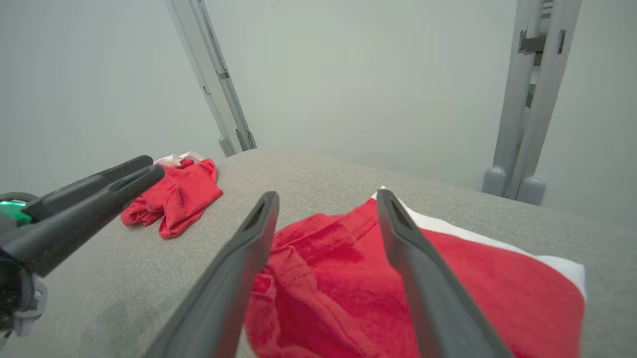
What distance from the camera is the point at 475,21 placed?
1.390ft

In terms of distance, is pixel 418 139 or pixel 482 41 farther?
pixel 418 139

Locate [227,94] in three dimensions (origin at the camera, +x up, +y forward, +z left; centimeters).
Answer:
(37.2, 108.5, 40.6)

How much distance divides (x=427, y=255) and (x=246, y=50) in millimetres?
1005

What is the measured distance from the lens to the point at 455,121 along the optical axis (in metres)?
0.53

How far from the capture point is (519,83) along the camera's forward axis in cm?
42.5

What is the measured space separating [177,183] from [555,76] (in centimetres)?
62.8

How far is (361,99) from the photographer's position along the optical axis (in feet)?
2.20

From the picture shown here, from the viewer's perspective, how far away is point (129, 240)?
13.81 inches

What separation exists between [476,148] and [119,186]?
23.90 inches

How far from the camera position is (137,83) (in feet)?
2.71

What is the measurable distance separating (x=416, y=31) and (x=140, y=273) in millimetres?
620

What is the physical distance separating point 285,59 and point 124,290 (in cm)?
73.4

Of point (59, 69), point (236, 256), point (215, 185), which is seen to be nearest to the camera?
point (236, 256)

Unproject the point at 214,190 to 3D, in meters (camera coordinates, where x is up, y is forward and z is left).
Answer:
(-0.019, 0.397, 0.169)

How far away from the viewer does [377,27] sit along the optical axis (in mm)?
545

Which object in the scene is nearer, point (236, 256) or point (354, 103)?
point (236, 256)

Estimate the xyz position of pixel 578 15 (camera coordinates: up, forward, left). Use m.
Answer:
(0.234, 0.328, -0.372)

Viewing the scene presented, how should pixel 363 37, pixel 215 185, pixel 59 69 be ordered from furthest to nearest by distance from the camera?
pixel 59 69, pixel 363 37, pixel 215 185

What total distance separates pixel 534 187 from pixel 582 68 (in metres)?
0.22

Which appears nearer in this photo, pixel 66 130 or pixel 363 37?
pixel 363 37

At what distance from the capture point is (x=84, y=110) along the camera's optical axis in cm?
73.6

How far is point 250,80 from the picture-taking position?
0.97 metres
